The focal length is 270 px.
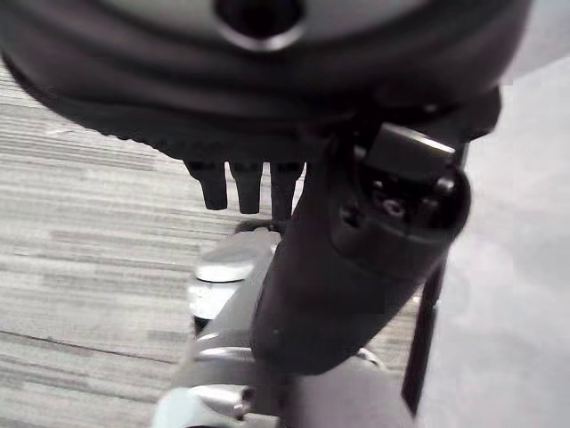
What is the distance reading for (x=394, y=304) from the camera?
54 millimetres

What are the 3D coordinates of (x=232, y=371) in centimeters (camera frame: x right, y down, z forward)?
(-2.2, 6.4, 11.4)

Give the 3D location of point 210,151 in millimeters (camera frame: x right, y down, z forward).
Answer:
(-20, -19, 73)

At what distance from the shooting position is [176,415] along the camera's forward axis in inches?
4.38

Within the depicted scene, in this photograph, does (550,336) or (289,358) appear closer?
(289,358)

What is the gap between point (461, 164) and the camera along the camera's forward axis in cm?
65.5

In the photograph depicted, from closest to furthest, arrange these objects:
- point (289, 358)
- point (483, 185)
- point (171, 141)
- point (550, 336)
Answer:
point (171, 141), point (289, 358), point (550, 336), point (483, 185)

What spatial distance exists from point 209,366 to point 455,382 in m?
0.693

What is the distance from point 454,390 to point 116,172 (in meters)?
0.918

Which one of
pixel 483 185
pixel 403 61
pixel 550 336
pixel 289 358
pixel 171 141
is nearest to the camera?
pixel 403 61

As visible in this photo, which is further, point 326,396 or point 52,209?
point 52,209

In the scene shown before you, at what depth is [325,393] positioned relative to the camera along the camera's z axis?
10.3cm

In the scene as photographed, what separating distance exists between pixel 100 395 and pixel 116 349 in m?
0.123

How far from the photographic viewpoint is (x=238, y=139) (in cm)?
6.1

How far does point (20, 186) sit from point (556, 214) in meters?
1.067

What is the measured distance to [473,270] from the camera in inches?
22.85

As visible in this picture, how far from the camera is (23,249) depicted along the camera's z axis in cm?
61.9

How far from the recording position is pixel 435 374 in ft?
2.138

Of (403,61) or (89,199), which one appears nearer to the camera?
(403,61)

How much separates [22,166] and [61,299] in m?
0.321

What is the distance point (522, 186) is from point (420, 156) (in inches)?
24.09

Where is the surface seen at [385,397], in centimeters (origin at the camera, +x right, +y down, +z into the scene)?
(4.3, 7.5, 11.3)

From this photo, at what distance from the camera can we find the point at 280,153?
0.068 metres
